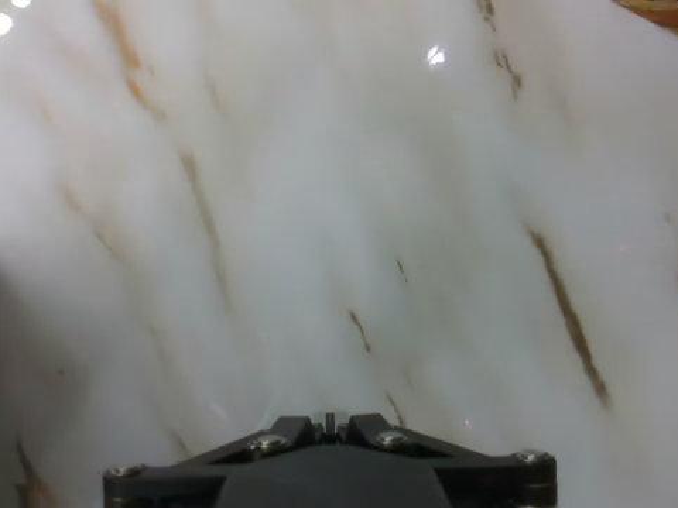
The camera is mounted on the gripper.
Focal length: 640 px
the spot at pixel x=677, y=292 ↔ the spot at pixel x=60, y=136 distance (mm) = 314
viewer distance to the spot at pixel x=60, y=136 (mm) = 325
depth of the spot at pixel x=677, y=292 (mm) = 308
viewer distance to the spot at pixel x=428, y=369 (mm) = 313
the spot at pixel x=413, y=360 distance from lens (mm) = 313
